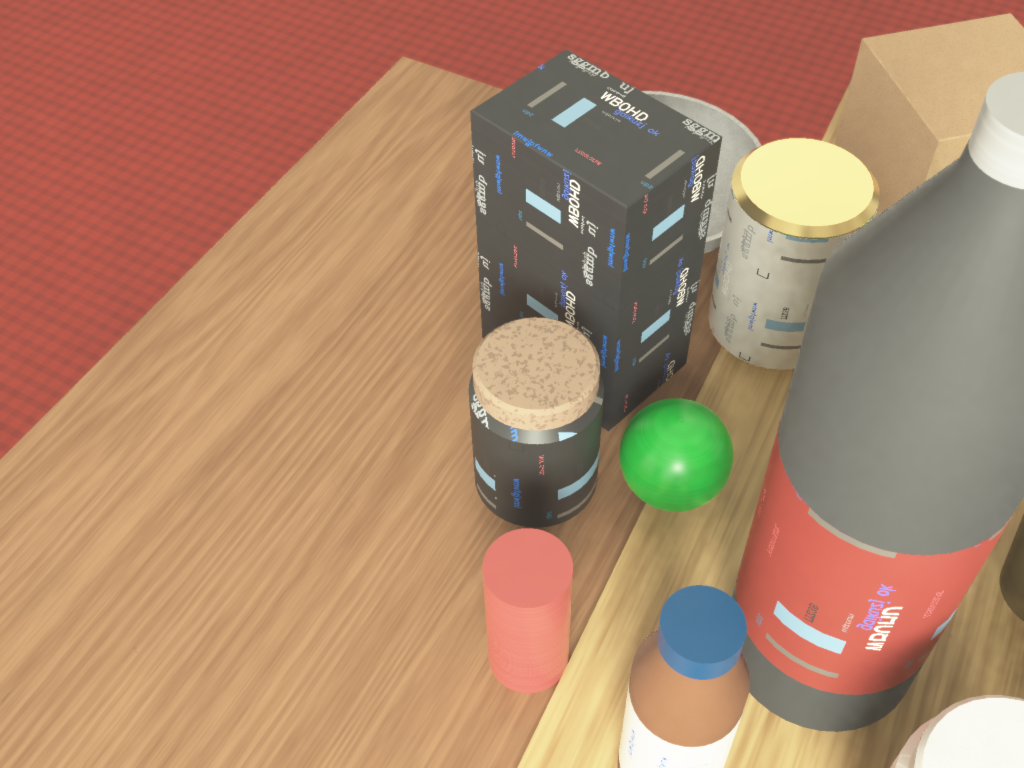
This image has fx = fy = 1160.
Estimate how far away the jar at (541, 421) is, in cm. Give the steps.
Real size ~ 6.1 cm
Edge pixels: (471, 427), (601, 417)
Apparent size = sqrt((601 - 471)**2 + (427 - 417)**2) = 130 px
Distance = focal length * real size / apparent size = 1160 * 6.1 / 130 = 54.4 cm
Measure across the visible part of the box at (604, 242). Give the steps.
Real size ~ 11.7 cm
Edge pixels: (476, 222), (702, 258)
Apparent size = sqrt((702 - 476)**2 + (258 - 222)**2) = 229 px
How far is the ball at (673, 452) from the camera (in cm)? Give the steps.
Real size ~ 5.5 cm
Edge pixels: (636, 414), (716, 495)
Apparent size = sqrt((716 - 636)**2 + (495 - 414)**2) = 114 px
Distance = focal length * real size / apparent size = 1160 * 5.5 / 114 = 56.0 cm
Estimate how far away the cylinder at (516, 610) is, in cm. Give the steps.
Real size ~ 3.6 cm
Edge pixels: (485, 610), (570, 610)
Apparent size = 570 - 485 = 85 px
Distance = focal length * real size / apparent size = 1160 * 3.6 / 85 = 49.1 cm
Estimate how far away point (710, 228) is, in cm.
71.7
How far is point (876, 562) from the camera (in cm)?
40.8
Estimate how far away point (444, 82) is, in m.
0.824
